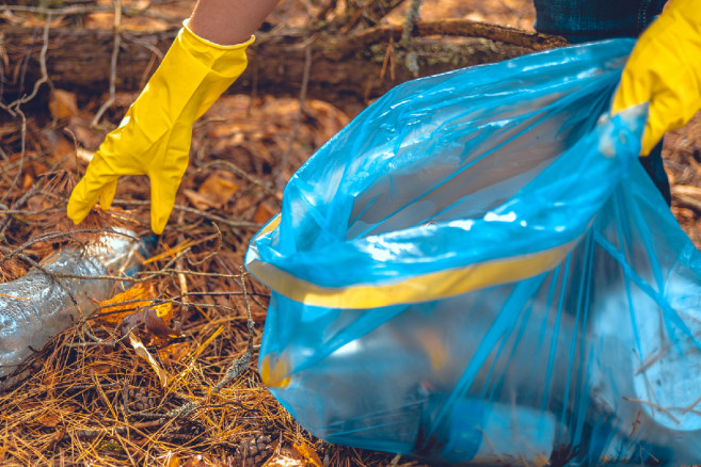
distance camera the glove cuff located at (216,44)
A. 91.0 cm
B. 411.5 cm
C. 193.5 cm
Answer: A. 91.0 cm
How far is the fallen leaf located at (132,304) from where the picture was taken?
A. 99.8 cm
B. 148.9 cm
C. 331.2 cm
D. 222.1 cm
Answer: A. 99.8 cm
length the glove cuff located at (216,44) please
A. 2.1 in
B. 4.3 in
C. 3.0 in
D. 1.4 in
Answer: C. 3.0 in
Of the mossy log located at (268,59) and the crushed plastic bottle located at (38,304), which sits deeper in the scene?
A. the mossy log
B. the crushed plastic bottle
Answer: A. the mossy log
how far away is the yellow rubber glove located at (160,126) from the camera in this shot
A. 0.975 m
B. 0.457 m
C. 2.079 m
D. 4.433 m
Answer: A. 0.975 m
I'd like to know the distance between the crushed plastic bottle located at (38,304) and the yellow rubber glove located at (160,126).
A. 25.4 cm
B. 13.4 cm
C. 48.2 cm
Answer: A. 25.4 cm
